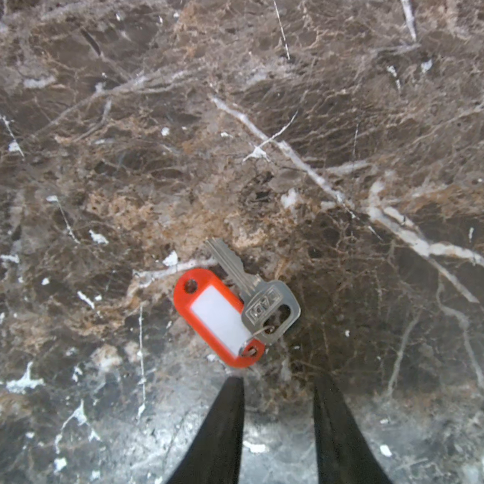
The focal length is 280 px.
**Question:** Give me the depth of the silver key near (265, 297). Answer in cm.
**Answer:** 12.9 centimetres.

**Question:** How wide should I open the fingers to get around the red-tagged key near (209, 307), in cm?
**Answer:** 2.3 centimetres.

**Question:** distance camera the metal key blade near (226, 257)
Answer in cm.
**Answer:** 13.1 centimetres.

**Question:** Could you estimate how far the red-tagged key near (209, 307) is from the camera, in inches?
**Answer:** 5.0 inches.

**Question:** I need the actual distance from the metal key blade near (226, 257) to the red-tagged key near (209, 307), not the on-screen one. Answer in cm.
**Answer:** 2.2 centimetres.

